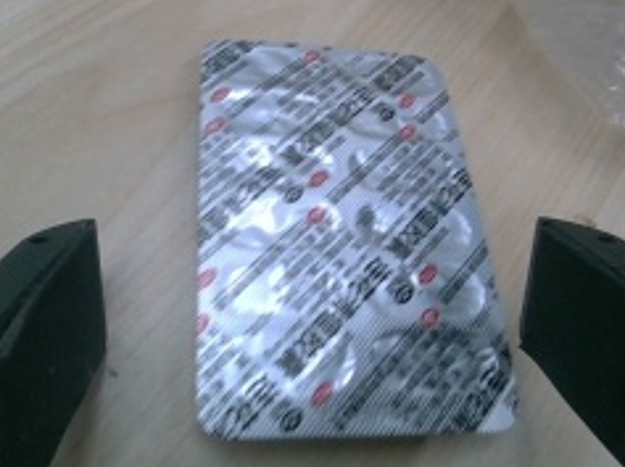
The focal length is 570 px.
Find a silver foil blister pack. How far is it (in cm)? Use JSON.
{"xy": [354, 341], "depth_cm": 10.1}
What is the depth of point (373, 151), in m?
0.12
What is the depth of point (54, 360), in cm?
7.4
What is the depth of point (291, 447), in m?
0.10
